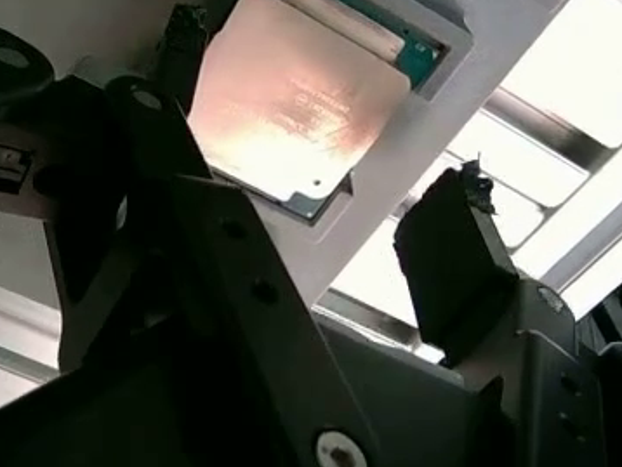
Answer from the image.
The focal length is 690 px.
<question>In this image, which is closer: pixel 508,44 or pixel 157,78?</question>
<answer>Pixel 157,78</answer>
<question>In this image, which is closer: pixel 447,342 or pixel 258,379?</question>
<answer>Pixel 258,379</answer>
<question>In this image, which is closer: pixel 534,448 or pixel 310,138?</question>
<answer>Pixel 534,448</answer>
